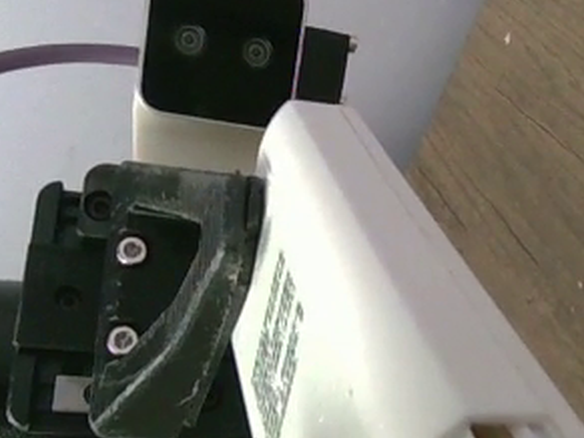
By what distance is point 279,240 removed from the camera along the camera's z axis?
12.3 centimetres

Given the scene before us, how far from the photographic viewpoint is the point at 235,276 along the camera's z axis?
136 mm

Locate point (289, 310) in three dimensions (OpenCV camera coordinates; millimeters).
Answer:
(0, 13, 113)

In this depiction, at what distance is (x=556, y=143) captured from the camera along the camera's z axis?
0.438 m

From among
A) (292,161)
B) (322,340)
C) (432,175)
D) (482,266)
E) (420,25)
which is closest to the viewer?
(322,340)

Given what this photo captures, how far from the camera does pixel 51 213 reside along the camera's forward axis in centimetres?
21.4

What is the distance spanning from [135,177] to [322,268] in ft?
0.316

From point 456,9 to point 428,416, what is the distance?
23.40 inches

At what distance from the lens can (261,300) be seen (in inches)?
5.16

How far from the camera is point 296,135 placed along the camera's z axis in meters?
0.131

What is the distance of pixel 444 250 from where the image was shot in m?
0.100

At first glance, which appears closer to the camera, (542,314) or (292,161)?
(292,161)

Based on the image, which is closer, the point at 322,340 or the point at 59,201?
the point at 322,340

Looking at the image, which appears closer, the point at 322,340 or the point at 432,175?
the point at 322,340

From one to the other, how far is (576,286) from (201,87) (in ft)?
0.844

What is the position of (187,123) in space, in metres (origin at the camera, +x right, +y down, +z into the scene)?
(-0.028, -0.026, 0.226)

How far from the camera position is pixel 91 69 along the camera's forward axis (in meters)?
0.604

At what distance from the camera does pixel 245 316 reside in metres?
0.140

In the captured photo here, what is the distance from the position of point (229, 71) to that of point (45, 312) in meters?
0.080

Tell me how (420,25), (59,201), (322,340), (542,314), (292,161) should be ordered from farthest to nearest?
1. (420,25)
2. (542,314)
3. (59,201)
4. (292,161)
5. (322,340)

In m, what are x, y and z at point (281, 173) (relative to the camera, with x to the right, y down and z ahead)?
(-0.001, -0.007, 0.127)
